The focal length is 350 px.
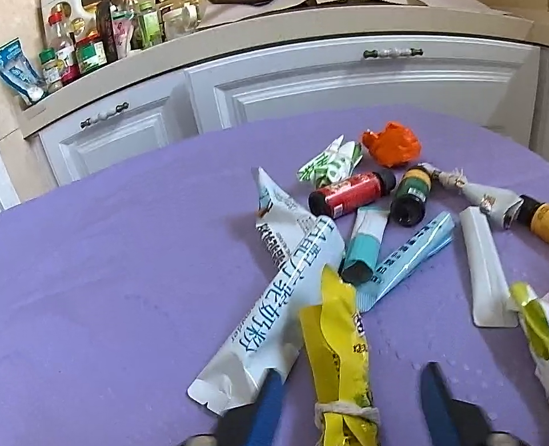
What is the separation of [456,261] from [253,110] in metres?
0.565

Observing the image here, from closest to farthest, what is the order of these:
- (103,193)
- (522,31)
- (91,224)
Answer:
(91,224), (103,193), (522,31)

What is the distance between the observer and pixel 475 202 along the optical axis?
218mm

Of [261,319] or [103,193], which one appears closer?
[261,319]

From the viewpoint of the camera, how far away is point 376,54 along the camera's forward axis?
23.39 inches

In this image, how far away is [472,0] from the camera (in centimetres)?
72.4

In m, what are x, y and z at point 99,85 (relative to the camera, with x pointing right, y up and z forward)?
(-0.382, 0.302, 0.642)

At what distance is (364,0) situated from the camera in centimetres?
65.4

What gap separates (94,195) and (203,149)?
157 mm

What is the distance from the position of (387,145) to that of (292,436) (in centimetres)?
24.9

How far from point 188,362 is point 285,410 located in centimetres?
6.0

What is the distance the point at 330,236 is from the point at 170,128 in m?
0.639

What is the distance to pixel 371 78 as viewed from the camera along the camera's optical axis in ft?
2.118

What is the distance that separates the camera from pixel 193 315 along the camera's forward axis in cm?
19.6

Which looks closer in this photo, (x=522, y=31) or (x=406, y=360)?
(x=406, y=360)

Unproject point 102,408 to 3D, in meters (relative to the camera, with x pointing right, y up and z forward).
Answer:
(-0.097, -0.090, 0.152)

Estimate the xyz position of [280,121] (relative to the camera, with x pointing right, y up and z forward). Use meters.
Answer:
(0.004, 0.144, 0.483)

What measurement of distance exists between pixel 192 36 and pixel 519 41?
2.382 feet

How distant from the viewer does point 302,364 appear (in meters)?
0.149

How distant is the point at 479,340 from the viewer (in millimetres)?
135

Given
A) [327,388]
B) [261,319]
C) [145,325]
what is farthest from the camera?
[145,325]

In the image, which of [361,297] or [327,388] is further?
[361,297]

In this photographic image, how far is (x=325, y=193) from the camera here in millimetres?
236
